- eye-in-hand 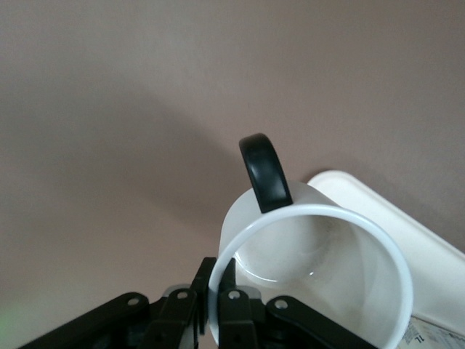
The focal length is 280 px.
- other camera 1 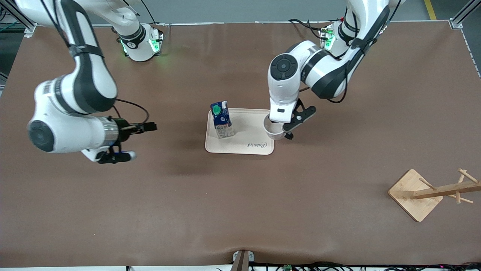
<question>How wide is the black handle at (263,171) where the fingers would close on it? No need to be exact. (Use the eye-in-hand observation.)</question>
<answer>Approx. 15 mm.</answer>
